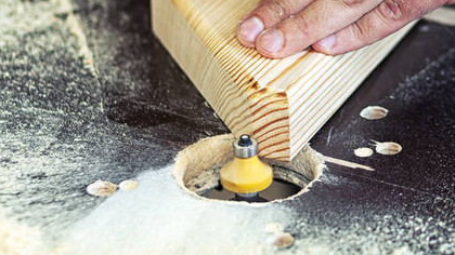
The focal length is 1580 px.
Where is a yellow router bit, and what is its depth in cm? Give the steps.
Position in the image: (246, 171)
Edge pixels: (245, 134), (247, 199)
Apparent size = √((247 - 245)² + (199 - 134)²) = 65 px
Physical size ≈ 3.6 cm
Distance from the camera = focal length × physical size / apparent size = 1580 × 3.6 / 65 = 87.5 cm
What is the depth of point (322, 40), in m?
0.920
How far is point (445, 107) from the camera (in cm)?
93.5
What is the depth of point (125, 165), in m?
0.868
